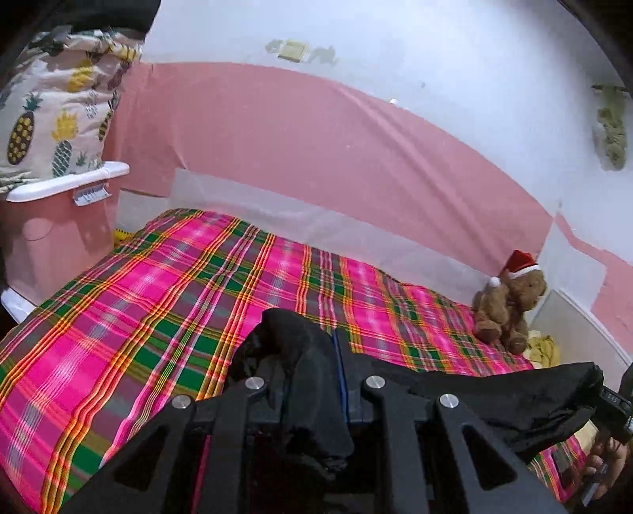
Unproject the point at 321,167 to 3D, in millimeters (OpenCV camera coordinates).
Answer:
(26, -355, 777)

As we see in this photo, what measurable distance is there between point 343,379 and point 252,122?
2.850ft

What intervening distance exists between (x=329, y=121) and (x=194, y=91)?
1.752 feet

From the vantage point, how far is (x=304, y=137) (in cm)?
73.6

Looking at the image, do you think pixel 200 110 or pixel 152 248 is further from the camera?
pixel 200 110

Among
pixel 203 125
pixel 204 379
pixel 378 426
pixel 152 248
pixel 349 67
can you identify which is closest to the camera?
pixel 378 426

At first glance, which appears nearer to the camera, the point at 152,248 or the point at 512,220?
the point at 152,248

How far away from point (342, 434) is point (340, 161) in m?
0.826

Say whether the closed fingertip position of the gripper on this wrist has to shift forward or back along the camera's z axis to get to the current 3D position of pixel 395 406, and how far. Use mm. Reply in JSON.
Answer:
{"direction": "back", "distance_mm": 66}

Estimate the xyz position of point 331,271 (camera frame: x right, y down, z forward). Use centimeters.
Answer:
(5.7, 0.1, 77.0)

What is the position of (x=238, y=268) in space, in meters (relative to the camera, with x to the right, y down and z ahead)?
(-0.189, -0.008, 0.593)

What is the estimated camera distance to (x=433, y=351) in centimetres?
59.0

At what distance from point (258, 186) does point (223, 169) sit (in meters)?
0.150

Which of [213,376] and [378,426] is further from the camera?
[213,376]

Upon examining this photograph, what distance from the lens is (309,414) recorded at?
67mm

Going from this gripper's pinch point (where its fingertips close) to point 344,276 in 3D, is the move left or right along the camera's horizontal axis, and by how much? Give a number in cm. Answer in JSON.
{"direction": "right", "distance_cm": 10.2}

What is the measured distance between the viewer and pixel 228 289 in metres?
0.514

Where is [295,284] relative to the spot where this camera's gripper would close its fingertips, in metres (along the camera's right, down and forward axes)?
(-0.047, 0.000, 0.504)

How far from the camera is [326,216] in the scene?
84.6 centimetres

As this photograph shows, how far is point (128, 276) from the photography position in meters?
0.393

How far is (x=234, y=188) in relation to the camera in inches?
31.73

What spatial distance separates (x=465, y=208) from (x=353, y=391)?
98.2cm

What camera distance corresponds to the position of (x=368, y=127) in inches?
28.01

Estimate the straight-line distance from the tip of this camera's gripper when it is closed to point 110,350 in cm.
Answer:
32.8

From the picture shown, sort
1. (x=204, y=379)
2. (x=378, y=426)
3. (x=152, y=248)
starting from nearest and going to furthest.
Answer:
1. (x=378, y=426)
2. (x=204, y=379)
3. (x=152, y=248)

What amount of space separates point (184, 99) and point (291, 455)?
3.443 feet

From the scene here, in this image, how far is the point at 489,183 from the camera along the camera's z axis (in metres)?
0.753
